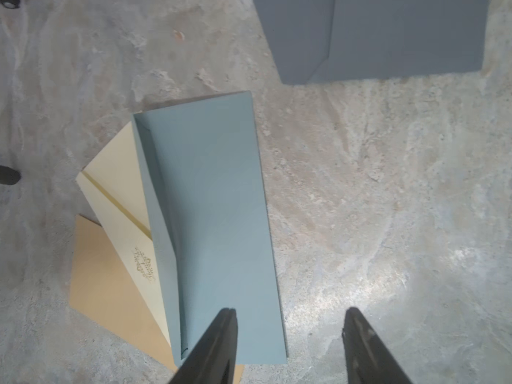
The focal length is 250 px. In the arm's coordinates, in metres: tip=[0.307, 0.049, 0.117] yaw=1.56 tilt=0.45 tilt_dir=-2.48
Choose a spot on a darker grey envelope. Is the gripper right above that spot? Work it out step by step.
Darker grey envelope: at (385, 10)
Going straight down, the gripper lands at: (327, 231)
Gap right in the picture ≈ 0.034 m
Gap up in the picture ≈ 0.146 m
Picture right, in the arm's axes = (cos(yaw), sin(yaw)) = (cos(1.56), sin(1.56)) = (0.011, 1.000)
Picture up, in the arm's axes = (-sin(yaw), cos(yaw)) = (-1.000, 0.011)
Move = gap right * picture right + gap up * picture up = 0.034 * (0.011, 1.000) + 0.146 * (-1.000, 0.011) = (-0.146, 0.036) m
Target = tip + move = (0.307, 0.049) + (-0.146, 0.036) = (0.161, 0.085) m
Length of the move = sqrt((-0.146)^2 + 0.036^2) = 0.150 m
Lined up (within 0.02 m)? 0.150 >= 0.02, so no
